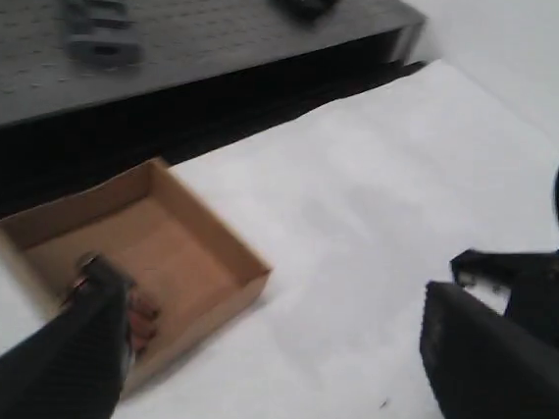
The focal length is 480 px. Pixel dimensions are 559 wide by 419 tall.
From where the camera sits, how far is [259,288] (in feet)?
1.308

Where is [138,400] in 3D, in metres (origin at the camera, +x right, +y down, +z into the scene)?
(-0.098, 0.133, 0.344)

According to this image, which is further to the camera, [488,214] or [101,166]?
[488,214]

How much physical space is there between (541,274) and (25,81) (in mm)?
417

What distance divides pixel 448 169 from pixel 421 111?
0.116 meters

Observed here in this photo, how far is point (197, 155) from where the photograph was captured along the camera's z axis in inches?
20.08

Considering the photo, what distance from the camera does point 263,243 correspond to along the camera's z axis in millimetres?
462

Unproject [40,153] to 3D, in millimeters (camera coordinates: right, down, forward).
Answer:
(-221, -52, 445)

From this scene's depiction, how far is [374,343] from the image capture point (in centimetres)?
43.4

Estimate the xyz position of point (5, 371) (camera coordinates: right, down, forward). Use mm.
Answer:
(-44, 26, 79)

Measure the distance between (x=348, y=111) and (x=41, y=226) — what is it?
1.359 feet

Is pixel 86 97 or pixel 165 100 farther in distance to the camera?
pixel 165 100

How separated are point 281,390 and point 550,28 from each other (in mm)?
638

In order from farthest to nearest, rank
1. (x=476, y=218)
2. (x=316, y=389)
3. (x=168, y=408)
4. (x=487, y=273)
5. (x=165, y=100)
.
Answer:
1. (x=476, y=218)
2. (x=165, y=100)
3. (x=316, y=389)
4. (x=168, y=408)
5. (x=487, y=273)

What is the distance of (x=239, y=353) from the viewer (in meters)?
0.389

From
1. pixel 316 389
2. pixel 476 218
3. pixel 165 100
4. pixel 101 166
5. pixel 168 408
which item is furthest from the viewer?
pixel 476 218

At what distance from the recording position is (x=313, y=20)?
665 mm

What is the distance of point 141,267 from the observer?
0.402 m

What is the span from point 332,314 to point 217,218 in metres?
0.136

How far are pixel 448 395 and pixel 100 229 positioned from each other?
0.357 m

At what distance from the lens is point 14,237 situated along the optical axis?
1.204 feet

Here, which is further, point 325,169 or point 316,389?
point 325,169

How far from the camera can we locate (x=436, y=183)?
23.92 inches
